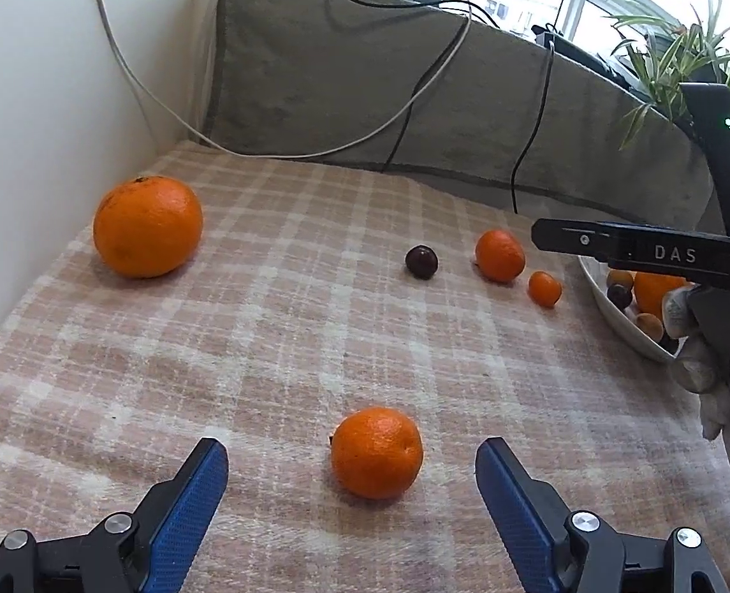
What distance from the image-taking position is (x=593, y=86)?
1.112 feet

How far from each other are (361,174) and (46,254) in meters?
0.301

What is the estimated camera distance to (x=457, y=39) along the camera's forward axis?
0.326 meters

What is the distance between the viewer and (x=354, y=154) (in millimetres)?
417

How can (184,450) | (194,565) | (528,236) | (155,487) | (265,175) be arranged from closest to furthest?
(155,487) < (194,565) < (184,450) < (265,175) < (528,236)

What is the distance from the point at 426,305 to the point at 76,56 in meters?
0.304

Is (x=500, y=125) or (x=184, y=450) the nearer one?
(x=184, y=450)

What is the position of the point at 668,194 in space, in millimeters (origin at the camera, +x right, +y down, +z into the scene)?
(395, -145, 387)

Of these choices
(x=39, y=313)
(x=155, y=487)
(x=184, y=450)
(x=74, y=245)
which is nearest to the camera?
(x=155, y=487)

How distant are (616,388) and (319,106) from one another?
15.04 inches

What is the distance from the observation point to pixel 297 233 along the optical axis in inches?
11.28

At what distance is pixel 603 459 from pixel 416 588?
136 mm

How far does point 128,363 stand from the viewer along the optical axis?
0.166 metres

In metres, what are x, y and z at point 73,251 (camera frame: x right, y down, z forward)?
(-0.207, -0.038, 0.222)

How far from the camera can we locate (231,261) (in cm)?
24.7

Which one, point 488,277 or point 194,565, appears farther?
point 488,277

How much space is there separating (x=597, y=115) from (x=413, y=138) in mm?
221

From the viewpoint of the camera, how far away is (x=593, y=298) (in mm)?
319

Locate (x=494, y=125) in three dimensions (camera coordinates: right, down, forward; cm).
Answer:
(14.1, -19.0, 38.6)

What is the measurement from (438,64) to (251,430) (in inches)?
14.71

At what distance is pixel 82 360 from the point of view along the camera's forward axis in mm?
160

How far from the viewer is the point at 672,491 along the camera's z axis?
0.167 m

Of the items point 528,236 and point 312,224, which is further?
point 528,236
